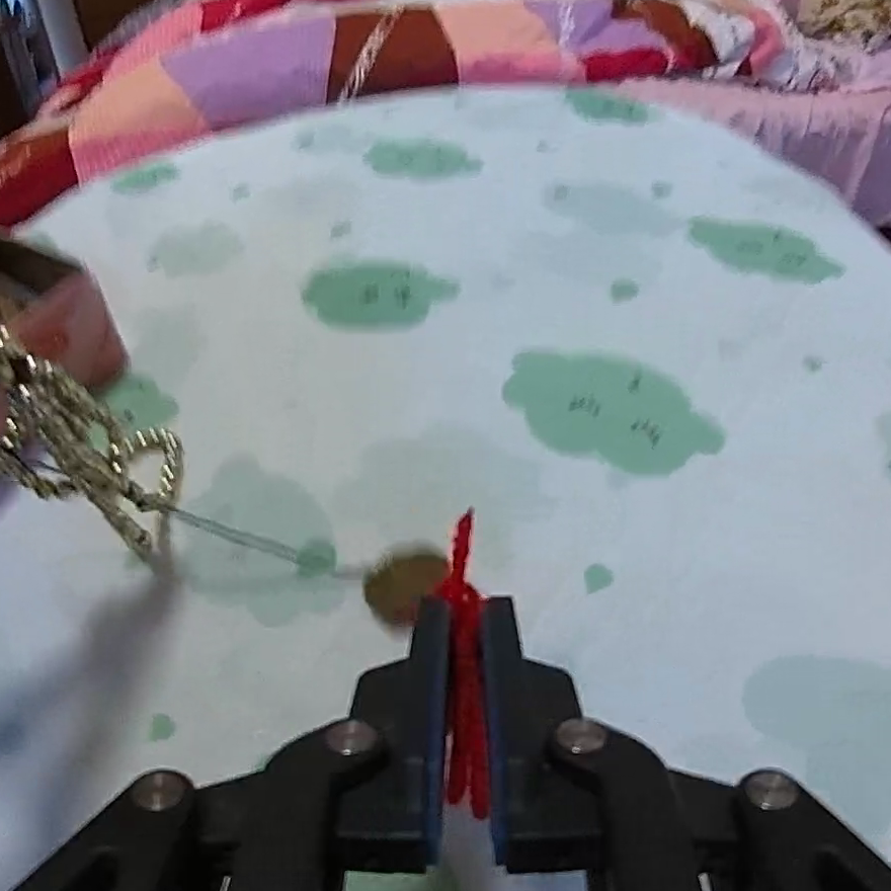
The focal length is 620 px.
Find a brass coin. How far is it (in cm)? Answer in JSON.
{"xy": [404, 574], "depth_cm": 16.0}
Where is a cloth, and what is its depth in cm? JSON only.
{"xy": [758, 492], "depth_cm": 16.2}
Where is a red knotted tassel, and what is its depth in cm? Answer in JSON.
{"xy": [466, 707], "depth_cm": 10.7}
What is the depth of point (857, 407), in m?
0.175
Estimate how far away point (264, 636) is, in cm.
15.1
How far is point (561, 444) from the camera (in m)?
0.182
